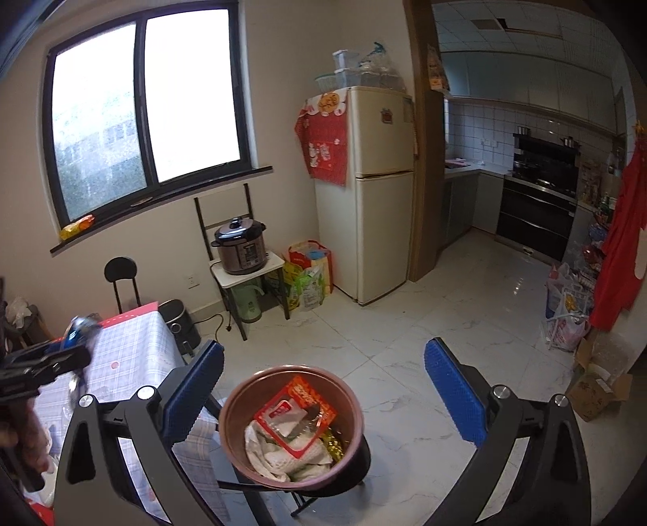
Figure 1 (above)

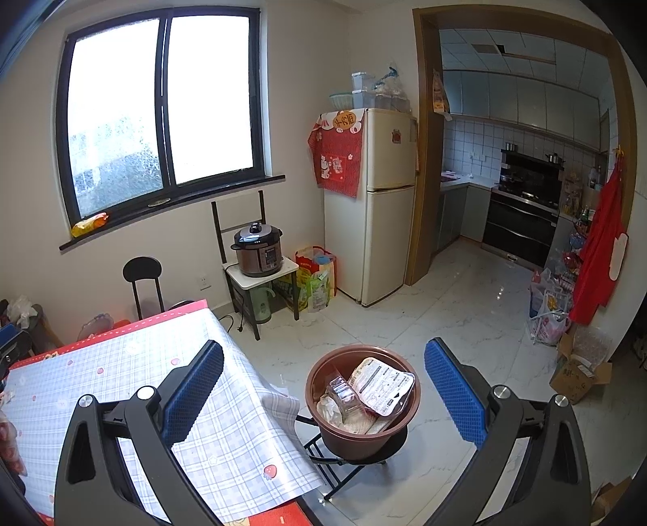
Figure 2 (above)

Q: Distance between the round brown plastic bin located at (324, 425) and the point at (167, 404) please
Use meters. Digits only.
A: 0.44
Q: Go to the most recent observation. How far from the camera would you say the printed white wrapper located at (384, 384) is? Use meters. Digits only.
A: 0.51
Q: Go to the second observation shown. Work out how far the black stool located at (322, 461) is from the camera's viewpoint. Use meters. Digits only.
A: 0.48
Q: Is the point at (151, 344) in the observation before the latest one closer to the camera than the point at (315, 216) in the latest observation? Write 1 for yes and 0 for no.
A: 1
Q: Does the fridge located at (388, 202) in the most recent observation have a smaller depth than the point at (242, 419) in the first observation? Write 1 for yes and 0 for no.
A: 0
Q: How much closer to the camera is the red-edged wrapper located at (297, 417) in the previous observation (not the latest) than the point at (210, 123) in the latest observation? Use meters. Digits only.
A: 0.86
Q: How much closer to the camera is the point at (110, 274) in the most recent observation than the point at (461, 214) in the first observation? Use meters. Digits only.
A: 1.20
